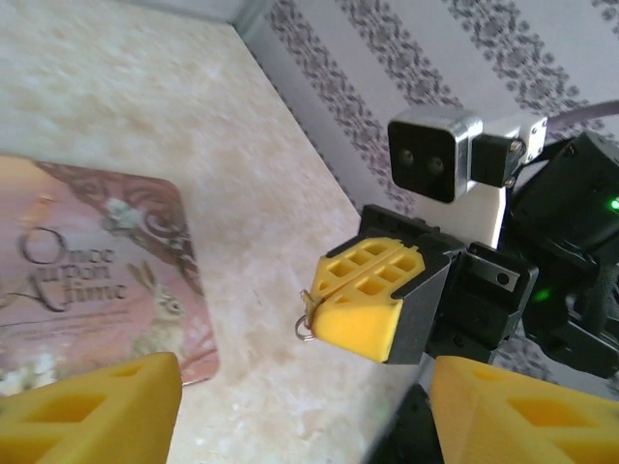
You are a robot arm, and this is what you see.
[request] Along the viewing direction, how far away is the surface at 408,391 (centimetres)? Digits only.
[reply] 55.6
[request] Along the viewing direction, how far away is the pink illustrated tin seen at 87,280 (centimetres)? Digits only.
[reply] 25.6
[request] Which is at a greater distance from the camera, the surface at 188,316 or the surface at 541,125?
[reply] surface at 188,316
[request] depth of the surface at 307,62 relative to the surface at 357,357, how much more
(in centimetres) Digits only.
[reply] 24.3
